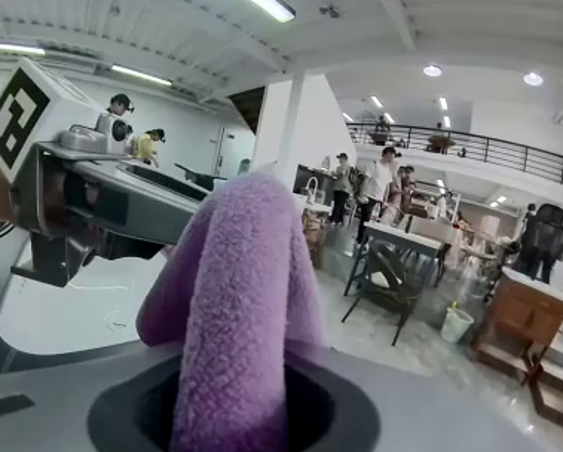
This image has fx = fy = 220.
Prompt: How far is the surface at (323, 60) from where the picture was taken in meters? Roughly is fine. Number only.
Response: 2.7

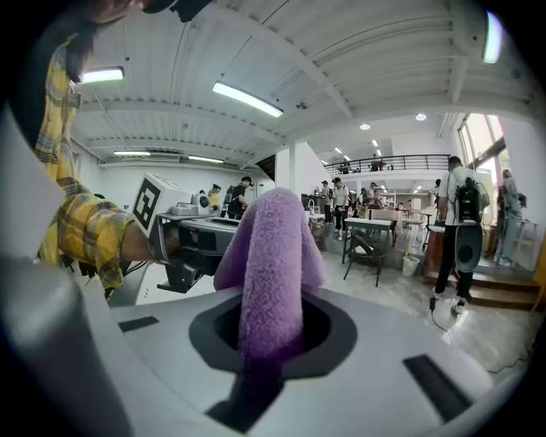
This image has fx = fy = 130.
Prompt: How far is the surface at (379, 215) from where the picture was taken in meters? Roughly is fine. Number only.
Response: 2.0

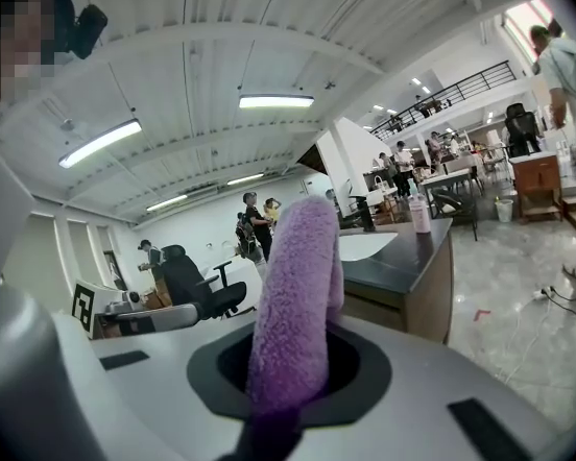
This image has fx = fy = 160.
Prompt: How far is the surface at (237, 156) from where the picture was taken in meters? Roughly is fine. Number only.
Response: 3.9

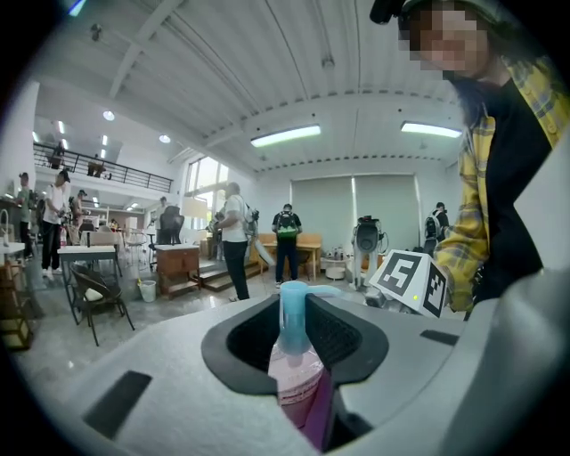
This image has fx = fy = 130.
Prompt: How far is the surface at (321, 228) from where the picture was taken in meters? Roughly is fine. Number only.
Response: 3.5

